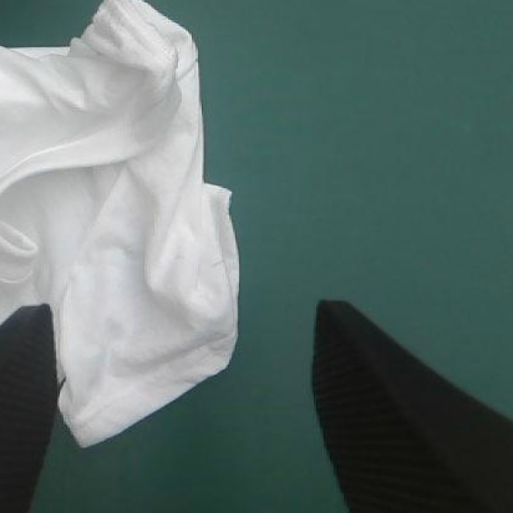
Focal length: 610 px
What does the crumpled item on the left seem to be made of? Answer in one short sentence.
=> It seems to be made of soft fabric.
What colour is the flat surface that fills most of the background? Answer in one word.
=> Green
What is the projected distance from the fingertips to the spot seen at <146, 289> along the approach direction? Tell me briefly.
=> Approx. 18.1cm.
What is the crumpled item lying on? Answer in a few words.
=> A plain, flat surface
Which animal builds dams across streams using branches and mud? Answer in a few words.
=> The beaver
